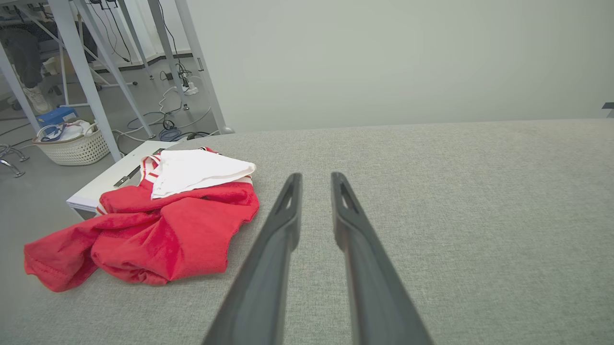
(1) how far away is the spot at pixel <210, 280> from the camera in this shot
(Unit: mm)
Solution: It's 229 millimetres away.
(2) which one closer to camera, the spot at pixel <484, 160> or the spot at pixel <204, 188>?
Solution: The spot at pixel <204, 188> sits closer.
(3) Find the depth of the spot at pixel <132, 254>. (Unit: mm)
Solution: Somewhere near 208 millimetres.
(4) Which sits in front relative to the camera, the spot at pixel <159, 113> or the spot at pixel <491, 186>?
Solution: The spot at pixel <491, 186>.
(5) Please report the distance between the lens and the spot at pixel <215, 161>. (Unit: mm)
Solution: 300 millimetres, roughly.
(6) The spot at pixel <491, 186> to the spot at pixel <484, 160>, how far? (Unit: mm)
Solution: Around 57 millimetres, point to point.
